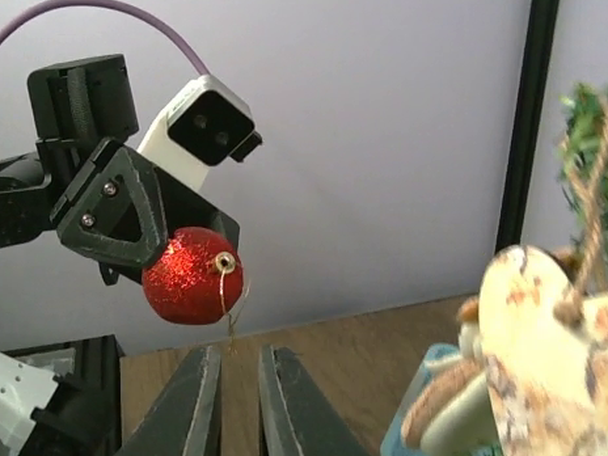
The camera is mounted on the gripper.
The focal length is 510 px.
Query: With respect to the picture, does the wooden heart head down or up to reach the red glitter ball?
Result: up
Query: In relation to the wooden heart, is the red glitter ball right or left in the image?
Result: left
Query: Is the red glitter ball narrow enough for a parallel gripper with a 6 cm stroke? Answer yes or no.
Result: yes
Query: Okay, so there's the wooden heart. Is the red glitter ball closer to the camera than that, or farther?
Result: farther
